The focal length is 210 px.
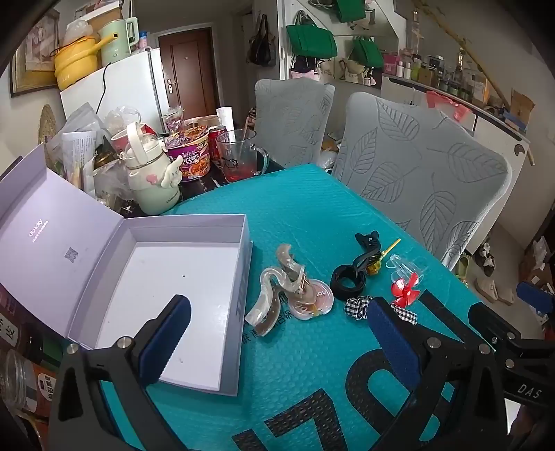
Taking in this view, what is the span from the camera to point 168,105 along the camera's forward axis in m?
0.77

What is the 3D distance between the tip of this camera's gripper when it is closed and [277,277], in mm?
111

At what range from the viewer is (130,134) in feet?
0.89

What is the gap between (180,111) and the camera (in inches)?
25.21

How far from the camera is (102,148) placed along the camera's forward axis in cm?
40.5

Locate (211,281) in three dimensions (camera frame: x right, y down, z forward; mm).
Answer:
(-88, 63, 276)

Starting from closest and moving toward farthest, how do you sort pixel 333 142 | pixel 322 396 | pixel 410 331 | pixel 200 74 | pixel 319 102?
pixel 410 331 → pixel 322 396 → pixel 319 102 → pixel 333 142 → pixel 200 74

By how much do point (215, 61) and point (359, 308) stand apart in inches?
157.86

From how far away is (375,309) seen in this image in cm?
9.6

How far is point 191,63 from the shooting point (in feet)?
8.29

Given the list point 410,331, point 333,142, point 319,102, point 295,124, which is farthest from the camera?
point 333,142

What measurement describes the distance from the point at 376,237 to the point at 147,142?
0.43m

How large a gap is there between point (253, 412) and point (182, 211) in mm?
345

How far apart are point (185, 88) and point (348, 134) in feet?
12.03

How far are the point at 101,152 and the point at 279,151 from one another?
642 millimetres

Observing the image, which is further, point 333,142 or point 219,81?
point 219,81

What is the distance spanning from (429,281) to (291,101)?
2.529 ft

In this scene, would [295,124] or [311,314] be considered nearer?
[311,314]

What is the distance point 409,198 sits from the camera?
16.42 inches

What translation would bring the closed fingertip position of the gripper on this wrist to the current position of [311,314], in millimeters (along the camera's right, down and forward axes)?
(41, 59, 104)

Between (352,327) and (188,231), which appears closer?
(352,327)

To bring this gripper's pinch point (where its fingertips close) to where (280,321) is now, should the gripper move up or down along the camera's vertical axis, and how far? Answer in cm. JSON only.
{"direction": "down", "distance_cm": 6.8}

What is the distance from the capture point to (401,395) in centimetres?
15.4

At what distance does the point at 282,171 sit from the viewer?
0.45 meters

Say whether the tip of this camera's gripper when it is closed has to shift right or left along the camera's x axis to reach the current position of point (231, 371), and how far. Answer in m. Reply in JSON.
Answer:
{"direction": "left", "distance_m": 0.042}

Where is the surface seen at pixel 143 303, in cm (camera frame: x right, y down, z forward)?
(-18.8, 9.7, 24.7)

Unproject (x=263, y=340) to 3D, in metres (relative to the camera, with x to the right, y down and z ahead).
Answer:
(-0.015, 0.120, 0.220)
